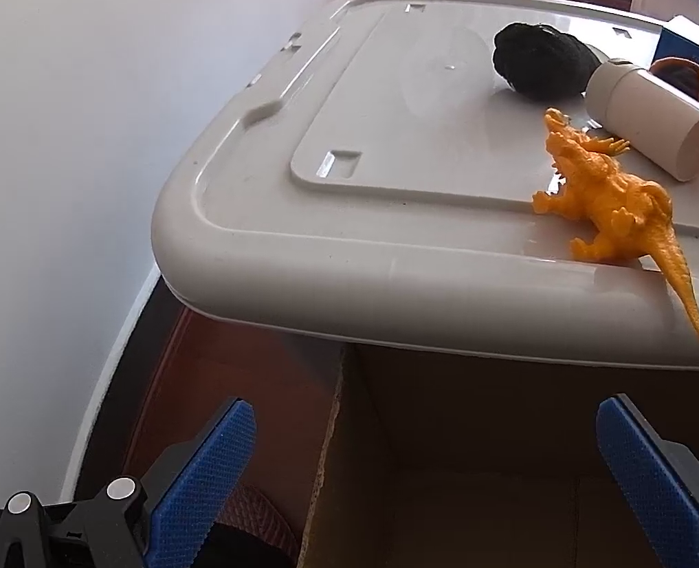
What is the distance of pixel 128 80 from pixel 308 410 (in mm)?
489

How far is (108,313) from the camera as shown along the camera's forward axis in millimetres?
496

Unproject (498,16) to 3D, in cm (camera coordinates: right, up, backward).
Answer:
(14.2, 28.1, -35.6)

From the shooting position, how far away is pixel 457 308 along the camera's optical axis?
0.514 feet

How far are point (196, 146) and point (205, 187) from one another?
0.142 ft

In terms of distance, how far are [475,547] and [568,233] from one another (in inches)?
14.52

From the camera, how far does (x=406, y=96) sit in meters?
0.262

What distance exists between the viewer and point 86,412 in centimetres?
45.4

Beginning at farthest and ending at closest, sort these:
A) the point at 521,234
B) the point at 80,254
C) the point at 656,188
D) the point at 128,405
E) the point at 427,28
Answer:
the point at 128,405
the point at 80,254
the point at 427,28
the point at 521,234
the point at 656,188

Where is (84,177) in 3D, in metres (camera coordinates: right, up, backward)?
(-0.324, 0.124, -0.424)

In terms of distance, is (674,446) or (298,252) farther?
(298,252)

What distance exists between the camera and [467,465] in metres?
0.401

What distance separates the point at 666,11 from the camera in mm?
784

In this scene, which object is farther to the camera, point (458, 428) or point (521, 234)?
point (458, 428)

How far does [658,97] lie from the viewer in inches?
6.60

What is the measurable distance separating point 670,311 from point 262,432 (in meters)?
0.485

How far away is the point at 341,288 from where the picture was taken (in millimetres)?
169

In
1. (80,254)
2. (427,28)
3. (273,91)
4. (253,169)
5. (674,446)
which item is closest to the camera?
(674,446)

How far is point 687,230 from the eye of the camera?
0.162m

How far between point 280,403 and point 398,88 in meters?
0.411

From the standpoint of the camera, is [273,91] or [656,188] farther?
[273,91]

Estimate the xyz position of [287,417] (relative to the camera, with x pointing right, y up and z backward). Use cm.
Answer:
(-8.3, -16.9, -52.2)

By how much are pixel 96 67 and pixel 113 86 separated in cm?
3.9
